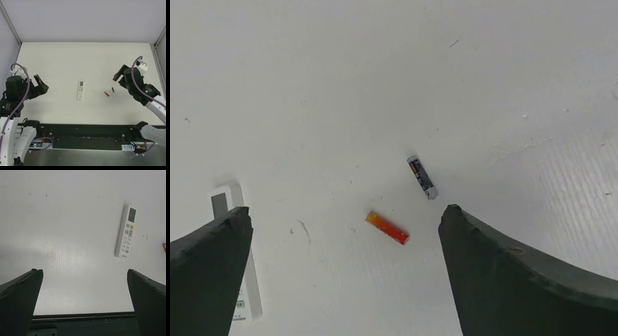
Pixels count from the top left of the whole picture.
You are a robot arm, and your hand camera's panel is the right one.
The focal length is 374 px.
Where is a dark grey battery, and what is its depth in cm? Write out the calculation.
Location: (423, 177)
Endpoints: (410, 156), (434, 199)
Size in the image = √((434 - 410)² + (199 - 156)²) = 49 px
Real size ≈ 4.5 cm
Distance from the camera = focal length × real size / size in the image = 374 × 4.5 / 49 = 34.3 cm
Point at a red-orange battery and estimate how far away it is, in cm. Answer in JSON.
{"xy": [388, 228], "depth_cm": 34.6}
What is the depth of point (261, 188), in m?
0.419
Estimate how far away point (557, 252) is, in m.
0.294
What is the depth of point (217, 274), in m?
0.114
